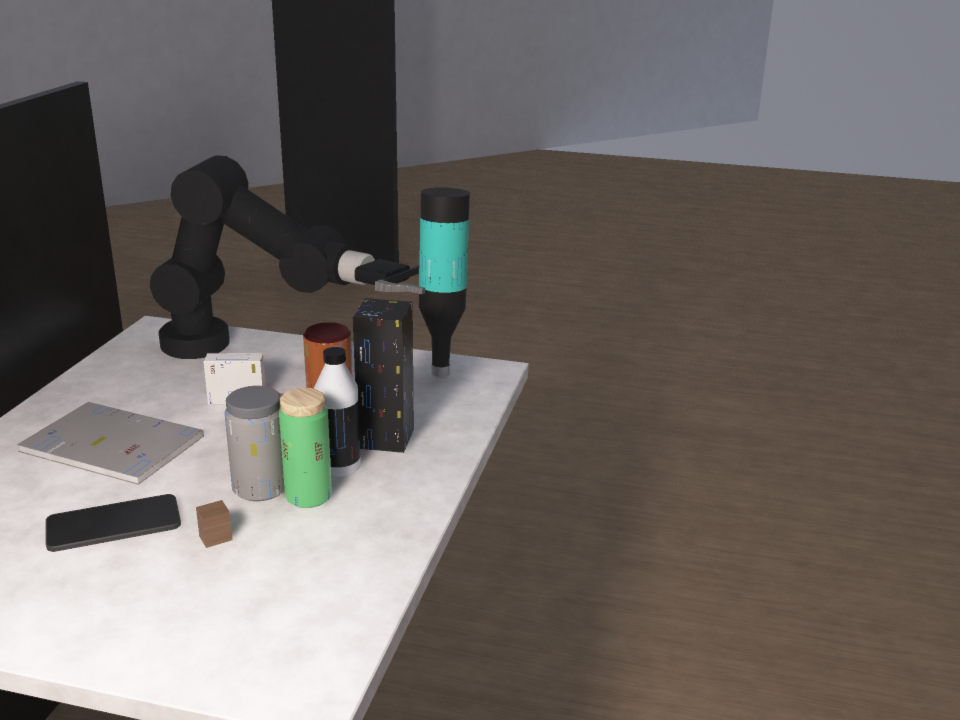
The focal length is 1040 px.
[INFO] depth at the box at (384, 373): 1.44 meters.
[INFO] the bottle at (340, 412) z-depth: 1.39 meters.
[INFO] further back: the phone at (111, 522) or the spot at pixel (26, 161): The spot at pixel (26, 161).
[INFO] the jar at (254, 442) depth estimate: 1.33 meters.
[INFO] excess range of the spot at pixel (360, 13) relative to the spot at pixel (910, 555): 1.22 meters.
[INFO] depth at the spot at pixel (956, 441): 2.86 meters.
